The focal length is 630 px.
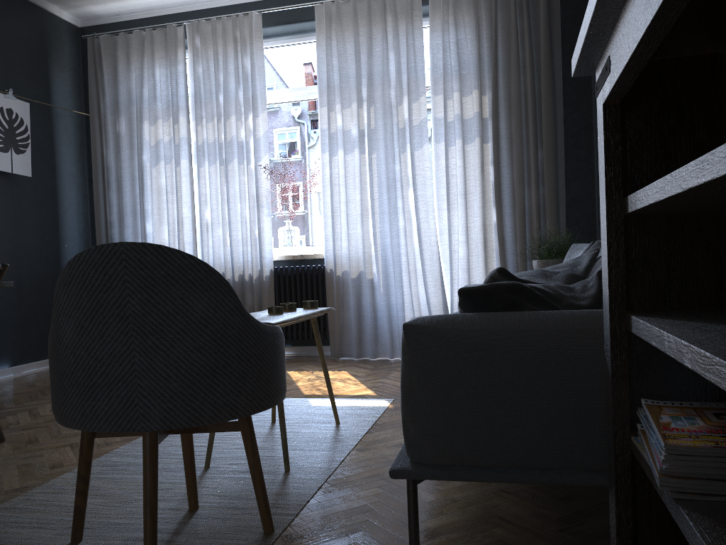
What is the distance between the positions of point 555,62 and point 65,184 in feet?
13.4

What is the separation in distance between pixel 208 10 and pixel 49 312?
283 cm

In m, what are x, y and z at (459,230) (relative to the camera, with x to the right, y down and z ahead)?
(0.73, -0.39, 4.71)

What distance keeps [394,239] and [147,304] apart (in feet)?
11.1

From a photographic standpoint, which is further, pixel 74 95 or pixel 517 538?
pixel 74 95

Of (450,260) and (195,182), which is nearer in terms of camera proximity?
(450,260)

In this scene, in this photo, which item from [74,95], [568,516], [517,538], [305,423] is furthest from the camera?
[74,95]

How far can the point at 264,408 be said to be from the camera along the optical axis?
168 centimetres

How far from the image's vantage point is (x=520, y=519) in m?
1.77

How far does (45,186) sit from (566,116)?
13.6ft

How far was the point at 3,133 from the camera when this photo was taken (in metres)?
4.58

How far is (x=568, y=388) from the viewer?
1.43m

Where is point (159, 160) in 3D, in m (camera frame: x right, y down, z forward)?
(-1.72, -1.03, 5.30)

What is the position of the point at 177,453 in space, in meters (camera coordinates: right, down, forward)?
(-0.75, 0.69, 2.54)

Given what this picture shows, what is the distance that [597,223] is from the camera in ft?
15.2

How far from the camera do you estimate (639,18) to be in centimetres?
89

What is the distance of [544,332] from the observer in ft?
4.84

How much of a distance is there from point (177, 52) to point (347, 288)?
2438 mm

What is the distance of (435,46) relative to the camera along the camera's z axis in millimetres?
4702

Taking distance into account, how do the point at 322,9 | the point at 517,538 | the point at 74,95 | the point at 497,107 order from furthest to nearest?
the point at 74,95
the point at 322,9
the point at 497,107
the point at 517,538

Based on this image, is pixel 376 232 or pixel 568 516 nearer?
pixel 568 516

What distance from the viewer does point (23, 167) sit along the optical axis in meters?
4.76

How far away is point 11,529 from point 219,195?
11.9ft
